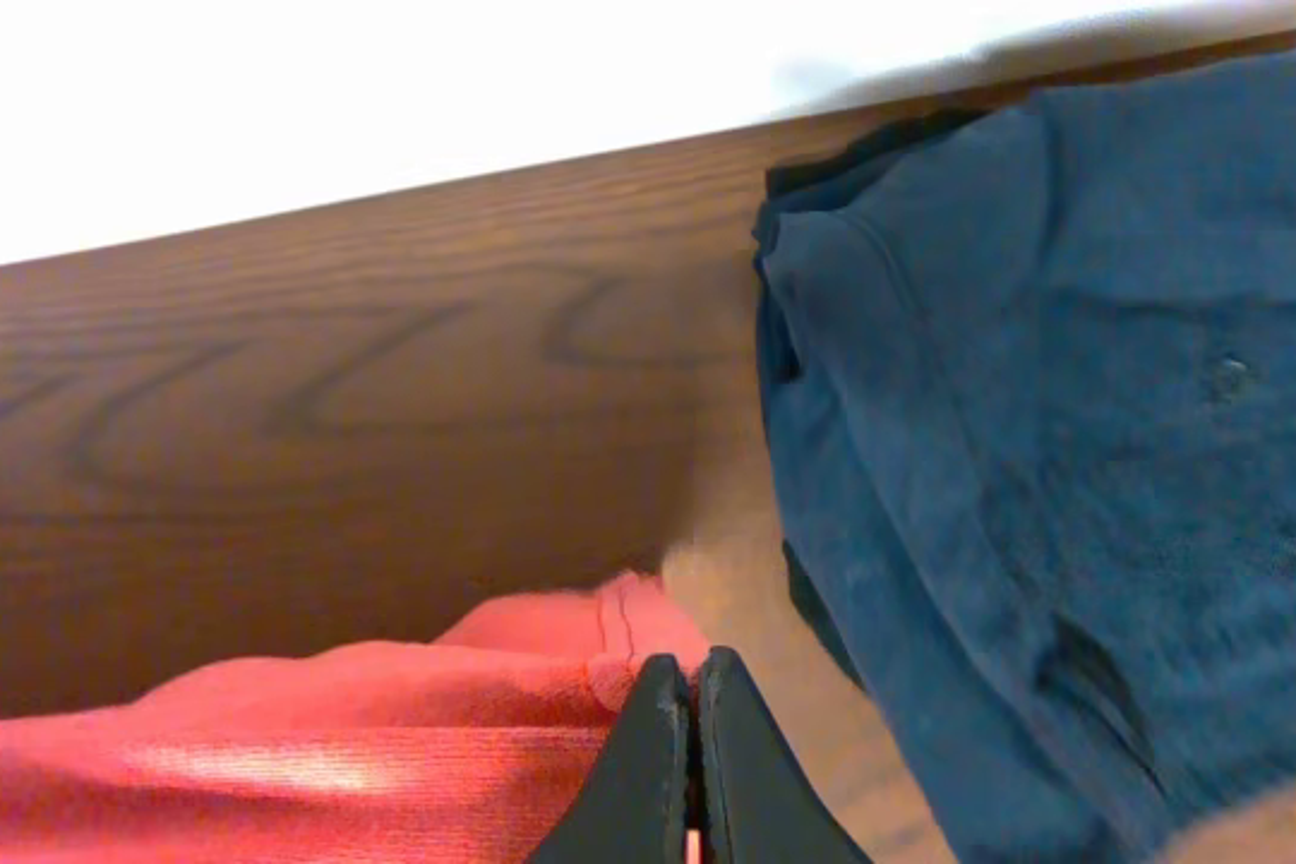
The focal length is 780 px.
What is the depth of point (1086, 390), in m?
0.268
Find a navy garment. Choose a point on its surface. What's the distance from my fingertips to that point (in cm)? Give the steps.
Where the fingertips would meet: at (684, 714), depth: about 9.5 cm
Navy garment: at (1112, 310), depth: about 27.6 cm
Ahead = object depth - fingertip depth = 27.6 - 9.5 = 18.1 cm
Right of the fingertips: about 15.2 cm
Down from the fingertips: about -7.7 cm
Distance = sqrt(ahead^2 + right^2 + down^2) = sqrt(18.1^2 + 15.2^2 + (-7.7)^2) = 24.9 cm
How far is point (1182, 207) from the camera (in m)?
0.268
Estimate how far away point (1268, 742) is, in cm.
24.4
